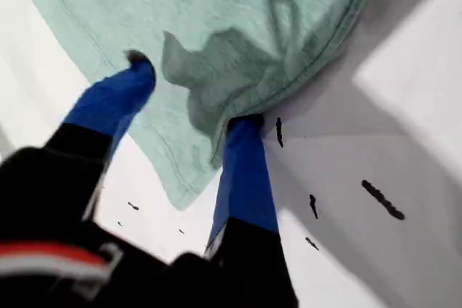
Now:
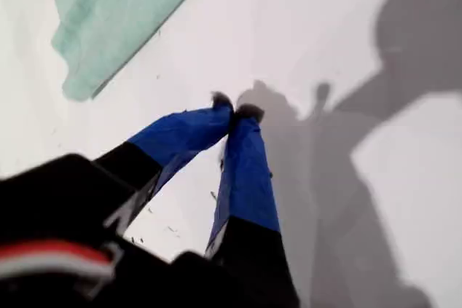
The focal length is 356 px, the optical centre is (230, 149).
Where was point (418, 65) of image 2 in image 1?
out of view
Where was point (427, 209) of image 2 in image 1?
out of view
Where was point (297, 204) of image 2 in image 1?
[422, 246]
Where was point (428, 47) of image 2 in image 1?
out of view
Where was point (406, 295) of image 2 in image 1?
out of view
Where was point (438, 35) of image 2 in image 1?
out of view
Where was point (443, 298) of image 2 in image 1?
out of view
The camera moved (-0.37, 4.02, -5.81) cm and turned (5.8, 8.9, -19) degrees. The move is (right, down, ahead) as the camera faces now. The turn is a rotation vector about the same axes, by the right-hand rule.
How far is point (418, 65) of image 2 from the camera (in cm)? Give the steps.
Same point in image 1: out of view, so can't triangulate
Depth by eye ≈ 15.7 cm
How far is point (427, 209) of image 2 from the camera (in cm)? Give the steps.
Same point in image 1: out of view, so can't triangulate
Depth by eye ≈ 16.5 cm
